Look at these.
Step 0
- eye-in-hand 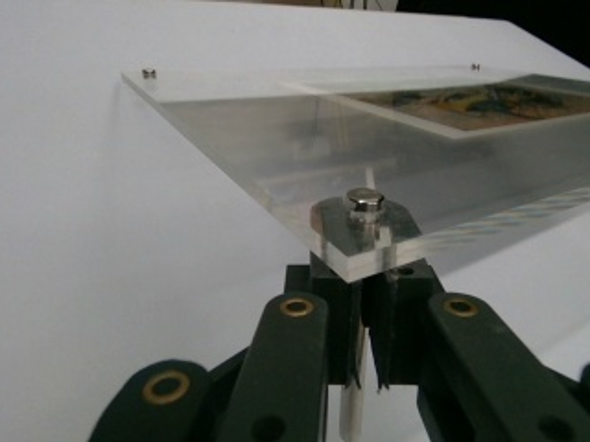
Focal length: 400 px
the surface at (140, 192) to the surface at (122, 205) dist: 1.1 centimetres.
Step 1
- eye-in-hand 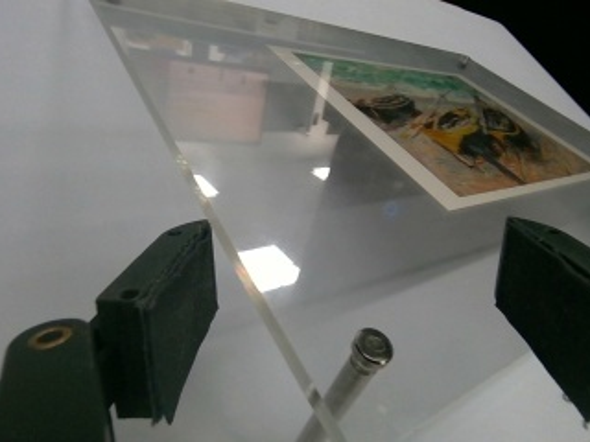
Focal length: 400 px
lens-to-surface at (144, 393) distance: 6.1 centimetres.
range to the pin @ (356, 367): 6.6 centimetres.
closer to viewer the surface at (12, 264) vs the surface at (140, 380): The surface at (140, 380).
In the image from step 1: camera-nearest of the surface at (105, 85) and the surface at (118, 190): The surface at (118, 190).
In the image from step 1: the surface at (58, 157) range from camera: 15.0 centimetres.
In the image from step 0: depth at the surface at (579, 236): 23.7 centimetres.
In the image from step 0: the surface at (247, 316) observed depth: 15.9 centimetres.
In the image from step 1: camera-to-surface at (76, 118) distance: 16.4 centimetres.
